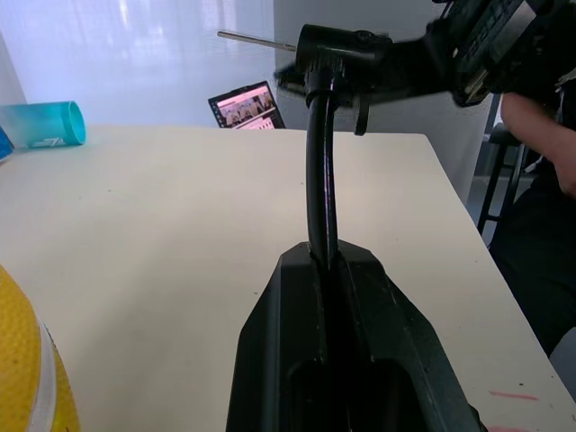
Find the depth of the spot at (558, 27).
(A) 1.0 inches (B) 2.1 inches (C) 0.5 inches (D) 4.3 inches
(D) 4.3 inches
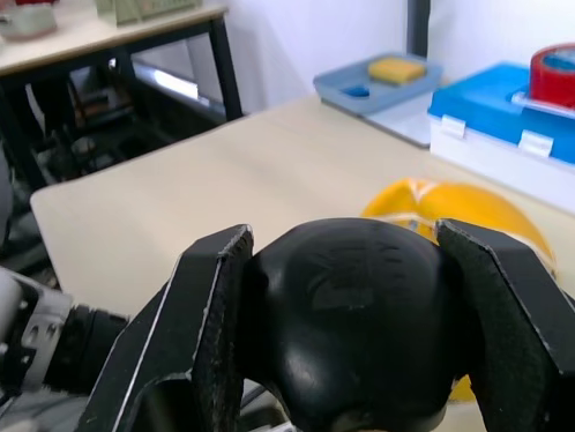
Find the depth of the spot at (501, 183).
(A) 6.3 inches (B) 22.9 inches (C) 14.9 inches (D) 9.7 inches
(B) 22.9 inches
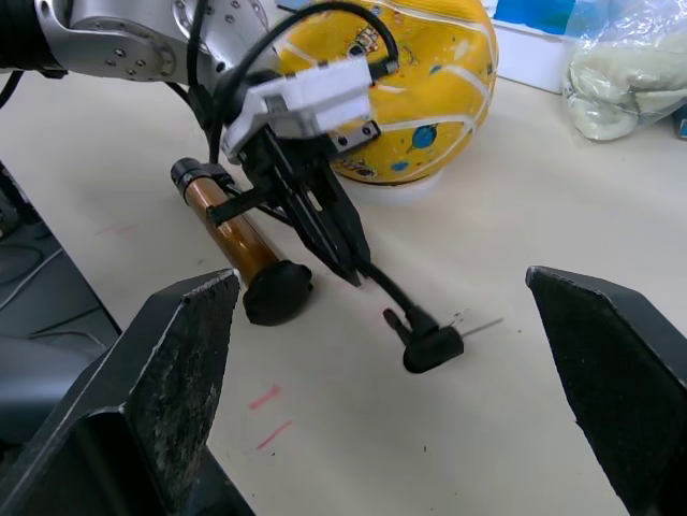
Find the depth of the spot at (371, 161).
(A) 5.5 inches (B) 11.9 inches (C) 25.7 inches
(B) 11.9 inches
